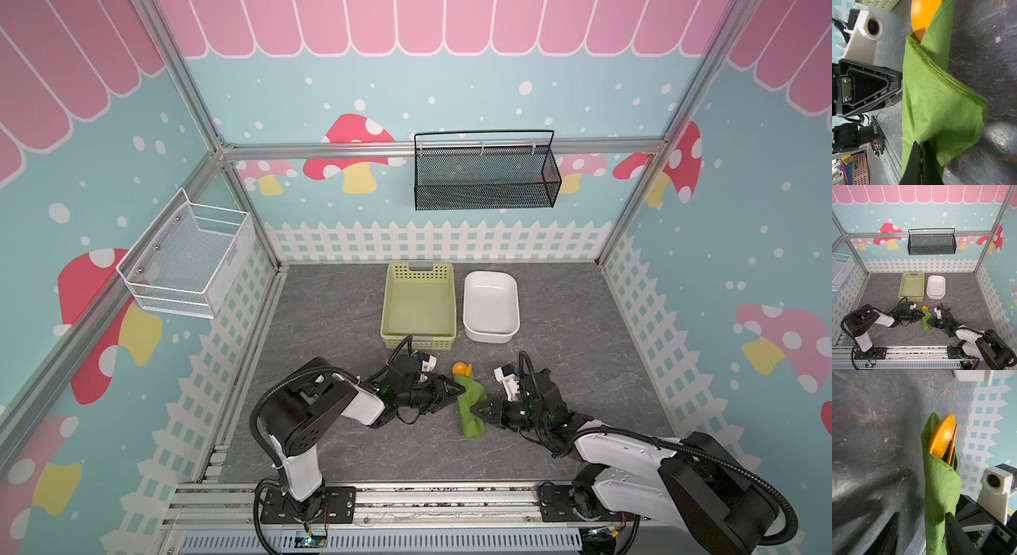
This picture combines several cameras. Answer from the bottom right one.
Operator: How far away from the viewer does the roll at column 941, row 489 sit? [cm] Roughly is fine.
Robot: 9
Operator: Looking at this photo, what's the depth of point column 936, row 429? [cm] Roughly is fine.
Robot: 9
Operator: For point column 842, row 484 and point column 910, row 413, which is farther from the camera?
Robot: point column 910, row 413
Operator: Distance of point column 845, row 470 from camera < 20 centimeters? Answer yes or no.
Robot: Yes
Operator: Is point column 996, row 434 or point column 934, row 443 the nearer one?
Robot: point column 934, row 443
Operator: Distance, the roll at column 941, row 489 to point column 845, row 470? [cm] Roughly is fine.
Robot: 7
